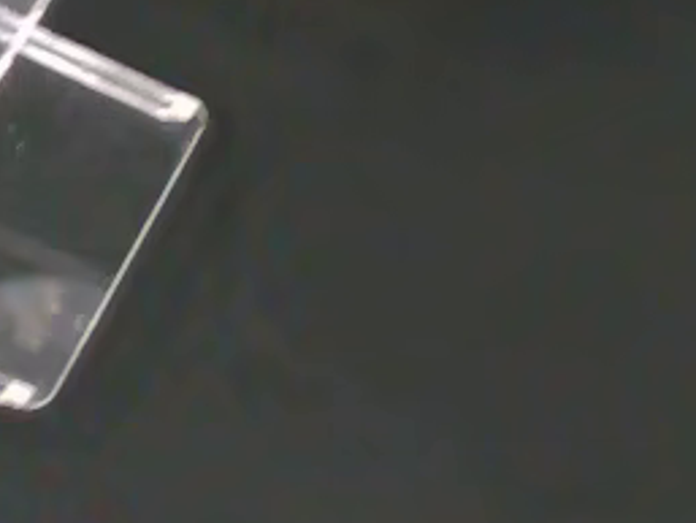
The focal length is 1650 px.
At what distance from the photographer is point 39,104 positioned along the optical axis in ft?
1.523

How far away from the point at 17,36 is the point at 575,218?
0.234 m

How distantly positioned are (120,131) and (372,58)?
7.5 centimetres

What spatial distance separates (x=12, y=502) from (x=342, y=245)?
0.110 meters

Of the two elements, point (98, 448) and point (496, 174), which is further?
point (496, 174)

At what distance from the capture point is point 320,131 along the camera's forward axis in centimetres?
47.2

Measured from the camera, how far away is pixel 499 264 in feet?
1.524

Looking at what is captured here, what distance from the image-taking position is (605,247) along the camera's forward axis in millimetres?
469

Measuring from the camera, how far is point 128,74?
0.470 meters

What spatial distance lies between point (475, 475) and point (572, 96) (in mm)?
118

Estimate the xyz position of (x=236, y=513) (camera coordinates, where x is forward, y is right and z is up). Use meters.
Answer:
(0.436, -0.028, -0.065)

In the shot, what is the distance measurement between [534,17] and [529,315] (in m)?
0.093

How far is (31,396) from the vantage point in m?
0.439

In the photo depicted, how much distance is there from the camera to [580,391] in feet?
1.492

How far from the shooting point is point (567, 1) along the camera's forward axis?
0.493m

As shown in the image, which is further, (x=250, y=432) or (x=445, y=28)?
(x=445, y=28)

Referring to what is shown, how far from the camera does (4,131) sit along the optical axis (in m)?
0.461

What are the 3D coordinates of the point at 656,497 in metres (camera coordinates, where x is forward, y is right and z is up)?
(0.447, 0.084, -0.064)

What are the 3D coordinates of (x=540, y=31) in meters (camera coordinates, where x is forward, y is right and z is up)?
(0.489, 0.057, 0.069)

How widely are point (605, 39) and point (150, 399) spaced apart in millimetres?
171
